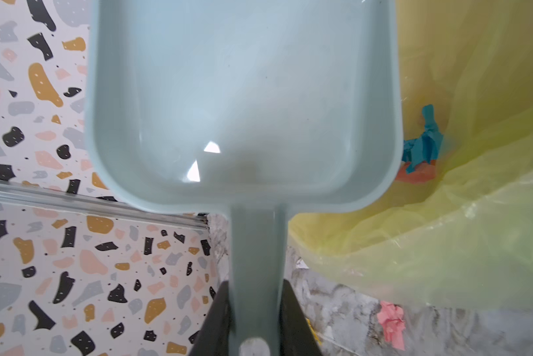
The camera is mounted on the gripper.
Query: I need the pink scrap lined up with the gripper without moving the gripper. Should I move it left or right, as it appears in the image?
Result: left
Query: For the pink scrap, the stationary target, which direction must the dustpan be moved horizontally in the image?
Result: right
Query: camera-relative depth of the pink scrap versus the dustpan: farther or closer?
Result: farther
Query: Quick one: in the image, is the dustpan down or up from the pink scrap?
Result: up
